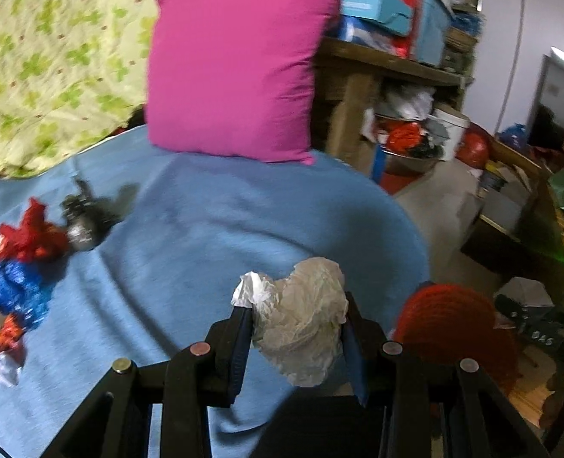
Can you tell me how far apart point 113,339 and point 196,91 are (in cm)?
41.1

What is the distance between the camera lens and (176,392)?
5.5 cm

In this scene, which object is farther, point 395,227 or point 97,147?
point 97,147

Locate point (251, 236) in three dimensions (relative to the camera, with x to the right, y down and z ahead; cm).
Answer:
(-3.9, 0.9, 33.6)

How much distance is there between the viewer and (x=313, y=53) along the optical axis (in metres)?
0.354

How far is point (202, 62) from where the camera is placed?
14.95 inches

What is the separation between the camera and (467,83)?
1.514m

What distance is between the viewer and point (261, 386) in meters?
0.210

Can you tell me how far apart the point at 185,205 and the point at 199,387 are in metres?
0.362

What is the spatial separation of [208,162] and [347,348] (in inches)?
18.13

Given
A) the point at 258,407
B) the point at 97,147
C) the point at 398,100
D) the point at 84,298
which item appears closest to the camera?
the point at 258,407

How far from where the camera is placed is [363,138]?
89.5 cm

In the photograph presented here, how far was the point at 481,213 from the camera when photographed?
0.803 metres

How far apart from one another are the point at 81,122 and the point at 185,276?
0.767m

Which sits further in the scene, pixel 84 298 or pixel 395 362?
pixel 84 298

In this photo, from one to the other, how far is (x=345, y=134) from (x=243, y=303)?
668mm

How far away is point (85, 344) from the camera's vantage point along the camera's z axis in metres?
0.206

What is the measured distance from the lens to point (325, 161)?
0.513 m

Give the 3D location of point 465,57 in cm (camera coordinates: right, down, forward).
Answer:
(124.4, -119.5, 119.3)

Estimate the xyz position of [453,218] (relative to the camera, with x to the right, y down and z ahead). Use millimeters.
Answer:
(856, -53, 1119)

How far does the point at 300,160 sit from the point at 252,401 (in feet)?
1.376

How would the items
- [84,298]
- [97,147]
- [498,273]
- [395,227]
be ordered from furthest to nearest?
[498,273], [97,147], [395,227], [84,298]

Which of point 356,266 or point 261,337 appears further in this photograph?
point 356,266
